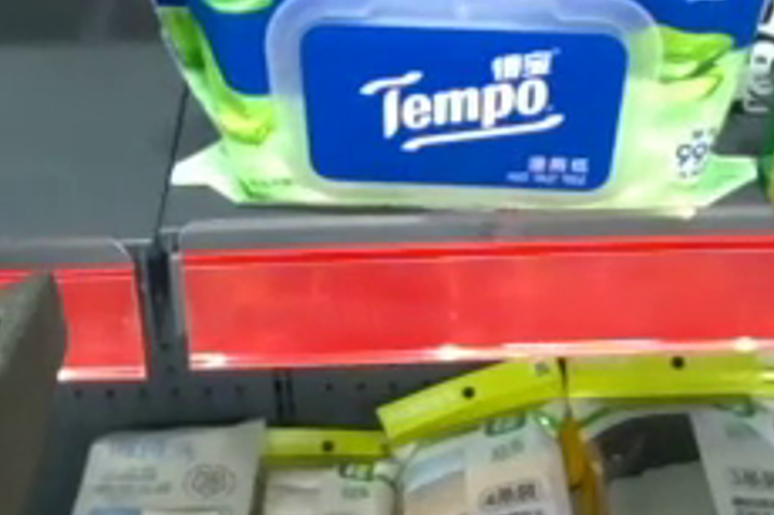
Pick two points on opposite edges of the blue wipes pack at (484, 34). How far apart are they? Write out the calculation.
True span: about 17.4 cm
Opposite edges: (163, 36), (752, 33)
Span in pixels = sqrt((752 - 163)^2 + (36 - 33)^2) = 589 px
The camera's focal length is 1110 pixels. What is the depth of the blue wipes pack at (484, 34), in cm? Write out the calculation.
Distance from the camera = focal length * true span / span in pixels = 1110 * 17.4 / 589 = 32.8 cm
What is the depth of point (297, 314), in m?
0.37
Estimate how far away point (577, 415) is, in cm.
77.9
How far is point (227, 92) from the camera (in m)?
0.34
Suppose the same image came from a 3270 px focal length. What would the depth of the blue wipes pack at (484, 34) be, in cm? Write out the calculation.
Distance from the camera = focal length * true span / span in pixels = 3270 * 17.4 / 589 = 96.6 cm
